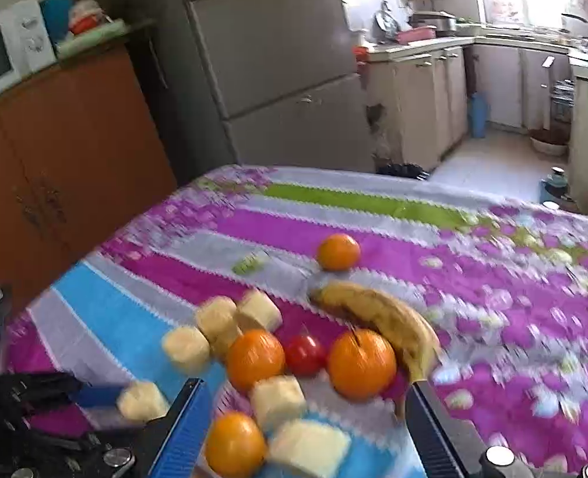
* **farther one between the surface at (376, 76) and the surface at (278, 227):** the surface at (376, 76)
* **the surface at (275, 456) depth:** 15.6 cm
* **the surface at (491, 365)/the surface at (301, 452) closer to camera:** the surface at (301, 452)
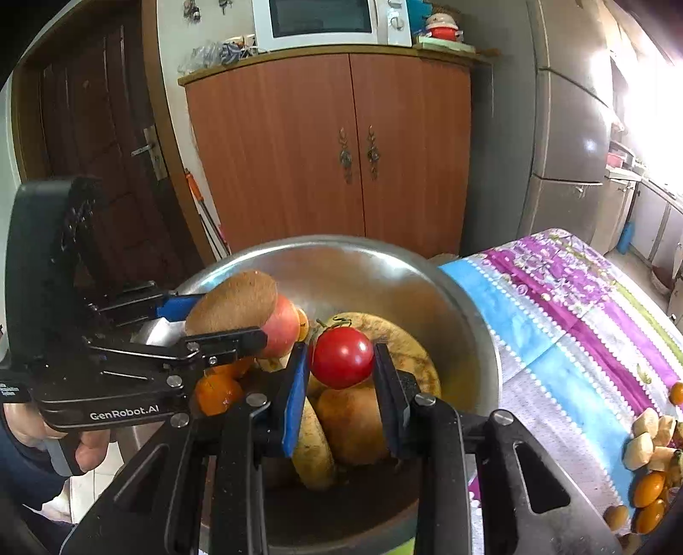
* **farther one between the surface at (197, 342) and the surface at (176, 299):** the surface at (176, 299)
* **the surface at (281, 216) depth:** 68.7 cm
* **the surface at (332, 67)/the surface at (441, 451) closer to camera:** the surface at (441, 451)
